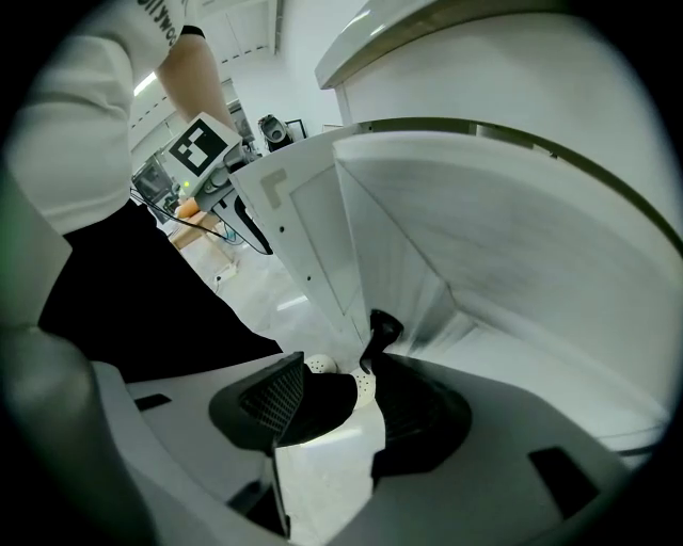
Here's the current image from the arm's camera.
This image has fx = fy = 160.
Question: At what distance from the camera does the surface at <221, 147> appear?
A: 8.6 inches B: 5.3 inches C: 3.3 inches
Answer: B: 5.3 inches

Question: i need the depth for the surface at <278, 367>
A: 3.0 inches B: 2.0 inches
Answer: A: 3.0 inches

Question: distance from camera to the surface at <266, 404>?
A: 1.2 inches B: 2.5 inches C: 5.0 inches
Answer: B: 2.5 inches

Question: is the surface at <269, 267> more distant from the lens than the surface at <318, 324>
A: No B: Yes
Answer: B: Yes

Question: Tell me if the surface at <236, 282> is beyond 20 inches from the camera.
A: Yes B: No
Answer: A: Yes

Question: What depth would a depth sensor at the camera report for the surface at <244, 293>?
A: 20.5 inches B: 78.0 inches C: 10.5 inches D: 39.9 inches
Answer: D: 39.9 inches

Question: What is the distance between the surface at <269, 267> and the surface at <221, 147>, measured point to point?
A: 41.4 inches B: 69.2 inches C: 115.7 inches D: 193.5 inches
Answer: A: 41.4 inches

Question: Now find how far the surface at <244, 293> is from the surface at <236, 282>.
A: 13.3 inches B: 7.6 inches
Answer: B: 7.6 inches

